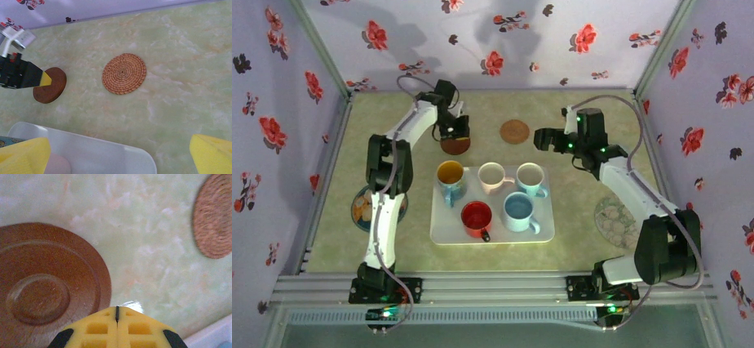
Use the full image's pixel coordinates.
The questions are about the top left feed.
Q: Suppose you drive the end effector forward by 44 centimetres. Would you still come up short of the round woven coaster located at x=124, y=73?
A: No
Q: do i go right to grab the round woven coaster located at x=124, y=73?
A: Yes
